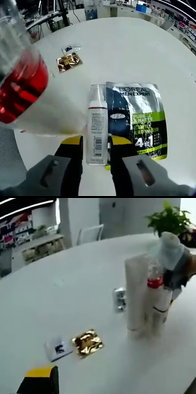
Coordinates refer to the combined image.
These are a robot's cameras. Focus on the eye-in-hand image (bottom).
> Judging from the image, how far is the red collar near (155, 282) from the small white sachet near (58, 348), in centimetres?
My estimate is 26.2 centimetres.
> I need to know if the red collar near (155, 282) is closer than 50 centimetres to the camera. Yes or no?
Yes.
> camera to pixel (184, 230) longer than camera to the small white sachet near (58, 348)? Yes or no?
Yes.
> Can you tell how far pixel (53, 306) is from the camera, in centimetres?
Depth: 44.0 centimetres.
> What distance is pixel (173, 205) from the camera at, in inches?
Looks like 66.3 inches.
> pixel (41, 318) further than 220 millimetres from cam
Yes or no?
Yes.
